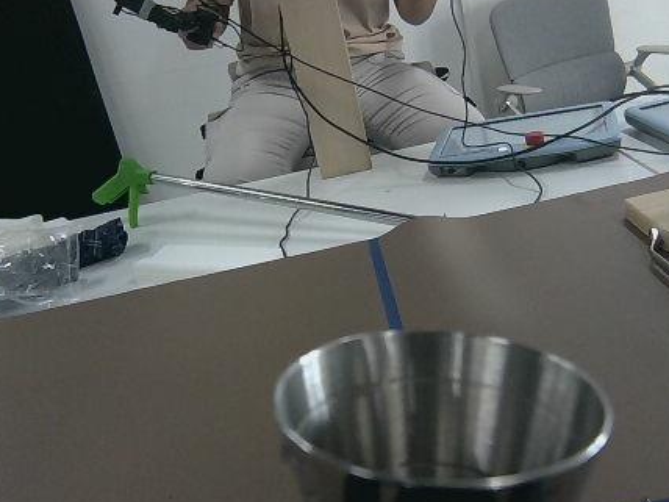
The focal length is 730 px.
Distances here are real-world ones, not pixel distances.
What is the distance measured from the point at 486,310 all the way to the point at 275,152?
103.0 centimetres

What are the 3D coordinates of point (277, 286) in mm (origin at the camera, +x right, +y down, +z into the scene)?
(-50, 31, 638)

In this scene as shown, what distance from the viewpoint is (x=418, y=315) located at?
538 mm

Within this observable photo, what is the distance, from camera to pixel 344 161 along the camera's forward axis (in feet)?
4.217

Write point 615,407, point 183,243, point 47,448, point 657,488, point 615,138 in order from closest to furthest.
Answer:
point 657,488 → point 615,407 → point 47,448 → point 615,138 → point 183,243

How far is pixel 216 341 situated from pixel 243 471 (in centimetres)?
16.8

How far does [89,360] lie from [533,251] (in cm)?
36.9

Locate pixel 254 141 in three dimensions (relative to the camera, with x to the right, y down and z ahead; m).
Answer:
(-0.165, -0.225, 1.498)

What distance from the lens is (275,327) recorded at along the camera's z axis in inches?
22.43

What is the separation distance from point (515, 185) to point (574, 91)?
1.490 meters

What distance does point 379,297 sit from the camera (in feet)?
1.890

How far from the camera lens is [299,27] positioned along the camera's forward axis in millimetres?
1208

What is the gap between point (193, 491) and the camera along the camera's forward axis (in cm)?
40.8

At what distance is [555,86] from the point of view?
236.6 cm

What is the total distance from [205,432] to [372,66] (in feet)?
4.243

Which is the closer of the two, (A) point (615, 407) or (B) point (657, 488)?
(B) point (657, 488)

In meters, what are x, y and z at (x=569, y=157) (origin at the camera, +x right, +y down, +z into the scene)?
(0.356, -0.142, 1.084)

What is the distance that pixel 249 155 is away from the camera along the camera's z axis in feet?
4.846

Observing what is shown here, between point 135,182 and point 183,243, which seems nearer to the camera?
point 183,243

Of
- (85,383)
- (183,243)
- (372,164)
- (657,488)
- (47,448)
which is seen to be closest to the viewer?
(657,488)

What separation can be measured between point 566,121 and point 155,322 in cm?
82.9

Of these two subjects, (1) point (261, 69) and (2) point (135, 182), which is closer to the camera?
(2) point (135, 182)

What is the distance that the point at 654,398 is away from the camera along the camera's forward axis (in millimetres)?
392
